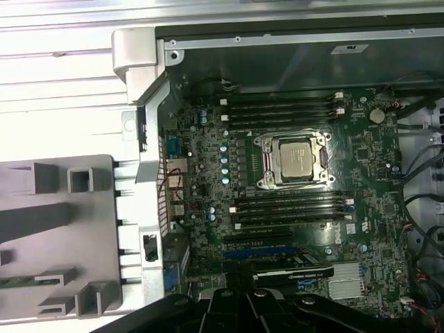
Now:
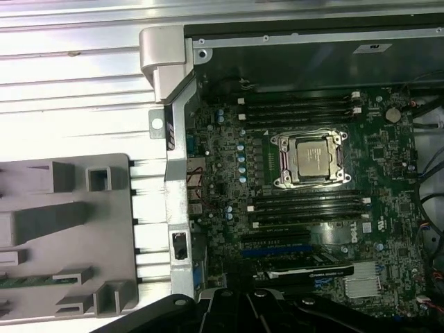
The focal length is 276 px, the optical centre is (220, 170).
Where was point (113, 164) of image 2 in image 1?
[96, 165]
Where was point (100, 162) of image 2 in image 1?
[83, 163]
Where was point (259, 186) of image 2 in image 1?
[243, 187]
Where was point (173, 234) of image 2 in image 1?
[145, 236]
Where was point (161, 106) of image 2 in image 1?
[135, 108]
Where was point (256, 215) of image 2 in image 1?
[239, 216]
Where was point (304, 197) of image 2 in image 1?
[288, 198]
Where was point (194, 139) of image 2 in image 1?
[177, 140]
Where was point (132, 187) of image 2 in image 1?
[117, 188]
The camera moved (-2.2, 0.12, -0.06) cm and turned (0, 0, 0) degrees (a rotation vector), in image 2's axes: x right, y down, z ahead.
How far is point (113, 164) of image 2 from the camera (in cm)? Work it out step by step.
Same point in image 1: (96, 165)
Lens distortion: small
Without the rotation = (96, 165) rotated by (0, 0, 0) degrees = (96, 165)
Disparity in x = 96 - 113 = -17 px
Pixels from centre = 96 - 220 = -124 px
Depth = (focal length * move right - pixels from centre * move ahead) / disparity = (276 * (-2.2) - (-124) * (-0.06)) / (-17) = (-607.2 - 7.44) / (-17) = -614.64 / (-17) = 36.2 cm
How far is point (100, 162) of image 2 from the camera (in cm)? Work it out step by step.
Same point in image 1: (83, 163)
Lens distortion: small
Without the rotation = (83, 163) rotated by (0, 0, 0) degrees = (83, 163)
Disparity in x = 83 - 100 = -17 px
Pixels from centre = 83 - 220 = -137 px
Depth = (focal length * move right - pixels from centre * move ahead) / disparity = (276 * (-2.2) - (-137) * (-0.06)) / (-17) = (-607.2 - 8.22) / (-17) = -615.42 / (-17) = 36.2 cm
